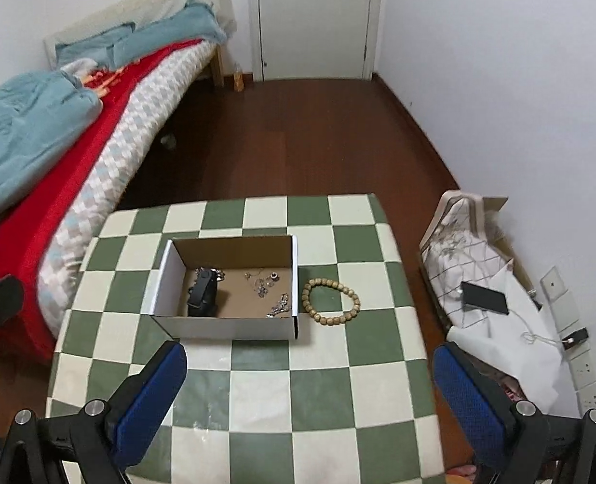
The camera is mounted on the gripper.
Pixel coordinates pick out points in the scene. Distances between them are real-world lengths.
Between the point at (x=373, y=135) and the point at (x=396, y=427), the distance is 1.5 metres.
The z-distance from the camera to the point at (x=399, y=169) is 1.3 metres.
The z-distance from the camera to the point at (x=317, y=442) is 0.3 metres.
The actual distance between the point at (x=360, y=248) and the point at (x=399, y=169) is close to 1.0 metres.
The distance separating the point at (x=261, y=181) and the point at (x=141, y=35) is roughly 1.4 metres.
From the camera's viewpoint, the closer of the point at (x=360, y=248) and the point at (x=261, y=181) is the point at (x=360, y=248).
